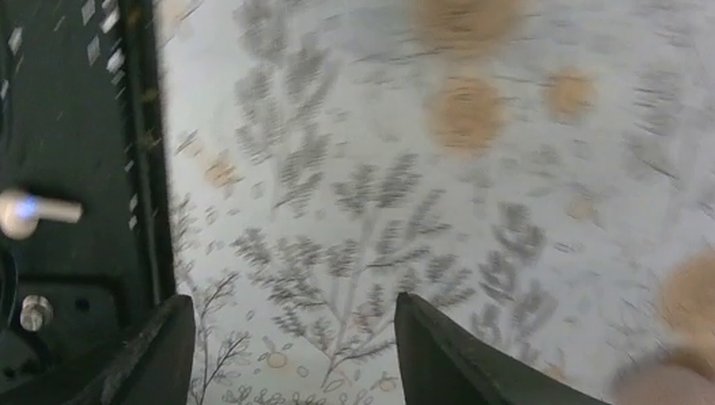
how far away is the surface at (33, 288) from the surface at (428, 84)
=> 7.3 inches.
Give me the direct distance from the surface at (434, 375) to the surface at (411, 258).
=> 5.8 inches.
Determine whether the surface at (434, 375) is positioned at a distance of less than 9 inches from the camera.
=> Yes.
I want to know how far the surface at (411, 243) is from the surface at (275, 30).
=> 4.0 inches.
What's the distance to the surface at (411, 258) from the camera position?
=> 10.0 inches.
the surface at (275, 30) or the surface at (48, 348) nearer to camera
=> The surface at (275, 30).
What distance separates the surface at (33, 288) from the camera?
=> 9.4 inches.
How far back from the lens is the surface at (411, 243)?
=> 9.9 inches.
